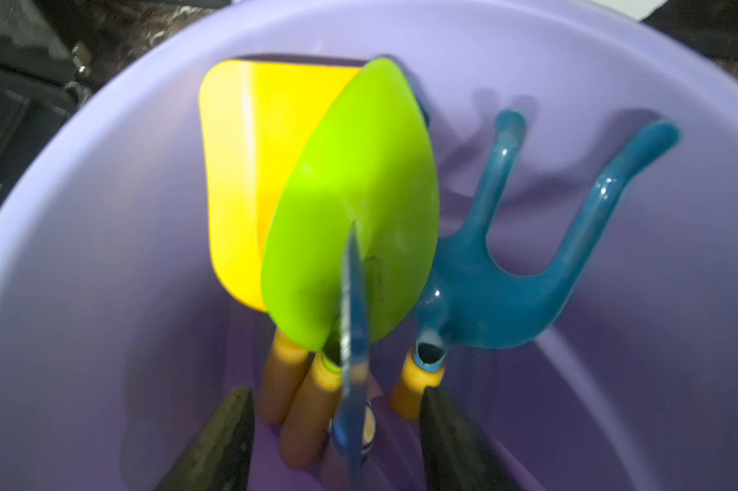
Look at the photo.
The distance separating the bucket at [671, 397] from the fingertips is 108mm.
